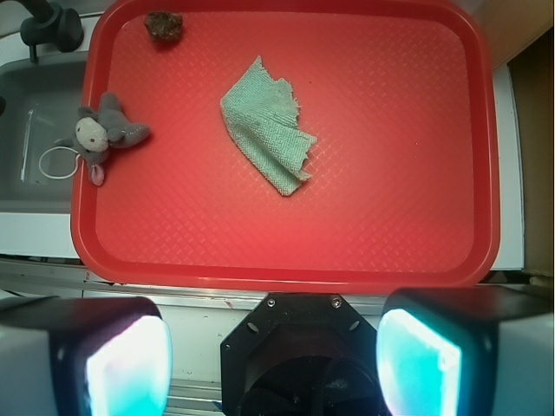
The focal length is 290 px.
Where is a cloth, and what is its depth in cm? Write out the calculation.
Pixel: (267, 125)
Edges: (243, 154), (297, 104)
Span in the image = √((297 - 243)² + (154 - 104)²) = 74 px
Physical span ≈ 6.9 cm
Depth = focal length · physical span / span in the image = 290 · 6.9 / 74 = 27.0 cm
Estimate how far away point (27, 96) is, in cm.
31.0
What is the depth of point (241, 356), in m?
0.264
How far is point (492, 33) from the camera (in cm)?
26.4
